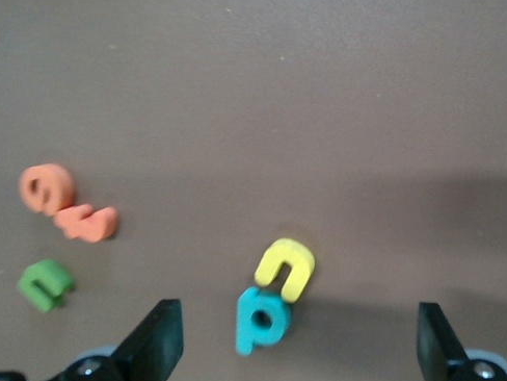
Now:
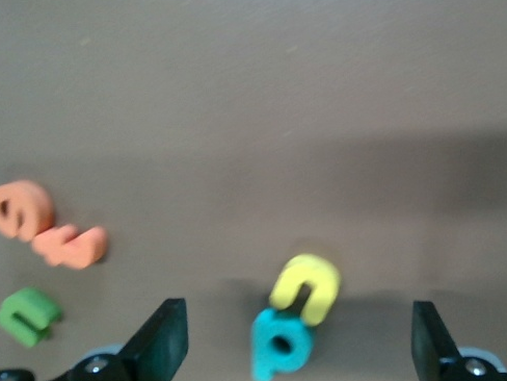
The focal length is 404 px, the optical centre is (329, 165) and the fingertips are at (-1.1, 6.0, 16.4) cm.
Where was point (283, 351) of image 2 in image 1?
[263, 325]
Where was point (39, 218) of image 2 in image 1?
[63, 196]
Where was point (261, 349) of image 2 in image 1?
[244, 322]
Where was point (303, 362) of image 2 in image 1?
[281, 336]
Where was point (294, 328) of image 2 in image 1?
[274, 304]
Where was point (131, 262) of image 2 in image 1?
[137, 240]
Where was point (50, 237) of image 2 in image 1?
[70, 213]
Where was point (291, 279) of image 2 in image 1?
[273, 258]
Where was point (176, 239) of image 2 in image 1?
[177, 222]
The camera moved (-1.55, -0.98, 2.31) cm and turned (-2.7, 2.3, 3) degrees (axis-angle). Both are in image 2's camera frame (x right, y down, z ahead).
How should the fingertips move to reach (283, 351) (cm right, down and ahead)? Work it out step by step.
Same point in image 1: (263, 325)
Lens distortion: small
Corrected for the turn = (263, 325) rotated by (2.7, -2.3, -3) degrees = (255, 308)
Disparity in y = 308 - 351 = -43 px
Pixels from centre = 308 - 165 = 143 px
Depth = (focal length * move down - pixels from centre * move ahead) / disparity = (404 * (-0.98) - 143 * 2.31) / (-43) = (-395.92 - 330.33) / (-43) = -726.25 / (-43) = 16.9 cm
Right of the camera = (x - centre x) * depth / focal length = (283 - 329) * 16.9 / 404 = -1.9 cm
Down from the camera = (y - centre y) * depth / focal length = (351 - 165) * 16.9 / 404 = 7.8 cm
From the fingertips = (right, down, depth) - fingertips = (-1.9, 7.8, 16.9) - (-1.1, 6.0, 16.4) = (-0.8, 1.8, 0.5) cm
If I closed now, would that point be between the fingertips? no
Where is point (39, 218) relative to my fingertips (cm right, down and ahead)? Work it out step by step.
Same point in image 1: (63, 196)
Lens distortion: small
Corrected for the turn = (63, 196) rotated by (2.7, -2.3, -3) degrees = (42, 192)
Disparity in y = 192 - 218 = -26 px
Pixels from centre = 192 - 165 = 27 px
Depth = (focal length * move down - pixels from centre * move ahead) / disparity = (404 * (-0.98) - 27 * 2.31) / (-26) = (-395.92 - 62.37) / (-26) = -458.29 / (-26) = 17.6 cm
Right of the camera ≈ -12.8 cm
Down from the camera ≈ 2.3 cm
From the fingertips = (right, down, depth) - fingertips = (-12.8, 2.3, 17.6) - (-1.1, 6.0, 16.4) = (-11.7, -3.7, 1.2) cm
If I closed now, would that point be between the fingertips? no
